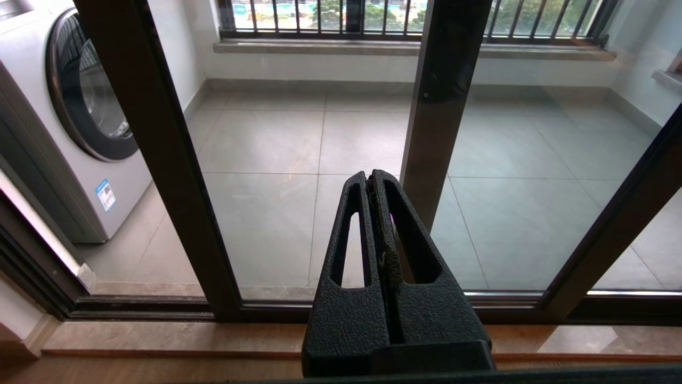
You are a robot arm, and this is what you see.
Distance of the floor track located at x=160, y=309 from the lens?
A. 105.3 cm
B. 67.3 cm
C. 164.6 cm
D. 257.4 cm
A.
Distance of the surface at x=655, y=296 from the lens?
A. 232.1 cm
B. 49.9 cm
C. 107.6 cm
C.
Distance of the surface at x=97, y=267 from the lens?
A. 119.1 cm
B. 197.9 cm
A.
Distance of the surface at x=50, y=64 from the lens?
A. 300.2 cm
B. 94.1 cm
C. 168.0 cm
B.
